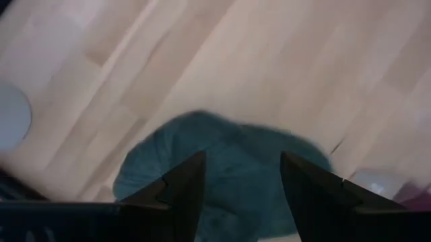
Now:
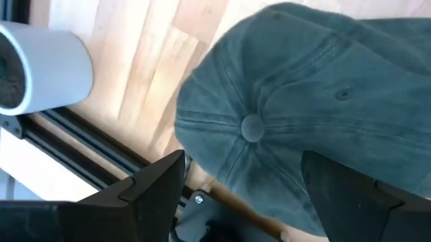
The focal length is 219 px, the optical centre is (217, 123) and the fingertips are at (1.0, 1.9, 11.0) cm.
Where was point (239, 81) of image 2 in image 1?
[169, 159]
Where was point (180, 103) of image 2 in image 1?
[125, 167]
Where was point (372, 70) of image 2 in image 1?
[242, 160]
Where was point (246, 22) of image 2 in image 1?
[177, 122]
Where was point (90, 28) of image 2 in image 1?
[40, 92]
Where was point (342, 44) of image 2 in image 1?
[227, 143]
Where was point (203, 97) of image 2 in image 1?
[143, 164]
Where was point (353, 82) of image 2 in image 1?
[233, 166]
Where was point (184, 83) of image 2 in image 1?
[130, 152]
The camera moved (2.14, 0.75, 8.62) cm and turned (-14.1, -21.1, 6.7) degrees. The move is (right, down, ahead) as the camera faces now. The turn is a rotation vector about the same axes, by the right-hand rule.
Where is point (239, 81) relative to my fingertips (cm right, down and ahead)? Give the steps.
In image 1: (169, 159)
Lens distortion: small
Without the rotation = (169, 159) rotated by (14.1, 21.1, -6.7) degrees = (252, 105)
Shift in y = 105 - 81 = 24 px
Pixels from centre = 105 - 123 = -18 px
Depth = (focal length * move down - pixels from centre * move ahead) / shift = (219 * 0.75 - (-18) * 8.62) / 24 = (164.25 - (-155.16)) / 24 = 319.41 / 24 = 13.3 cm
Right of the camera = (x - centre x) * depth / focal length = (239 - 217) * 13.3 / 219 = 1.3 cm
Down from the camera = (y - centre y) * depth / focal length = (81 - 123) * 13.3 / 219 = -2.6 cm
Offset = (right, down, depth) - fingertips = (1.3, -2.6, 13.3) - (1.0, 1.9, 11.0) = (0.3, -4.5, 2.3) cm
If I closed now, would that point be between the fingertips? no
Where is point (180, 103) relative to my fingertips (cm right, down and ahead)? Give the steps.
In image 1: (125, 167)
Lens distortion: small
Without the rotation = (125, 167) rotated by (14.1, 21.1, -6.7) degrees = (214, 116)
Shift in x = 214 - 180 = 34 px
Pixels from centre = 214 - 217 = -3 px
Depth = (focal length * move right - pixels from centre * move ahead) / shift = (219 * 2.14 - (-3) * 8.62) / 34 = (468.66 - (-25.86)) / 34 = 494.52 / 34 = 14.5 cm
Right of the camera = (x - centre x) * depth / focal length = (180 - 217) * 14.5 / 219 = -2.4 cm
Down from the camera = (y - centre y) * depth / focal length = (103 - 123) * 14.5 / 219 = -1.3 cm
Offset = (right, down, depth) - fingertips = (-2.4, -1.3, 14.5) - (1.0, 1.9, 11.0) = (-3.4, -3.2, 3.5) cm
If I closed now, would that point be between the fingertips? no
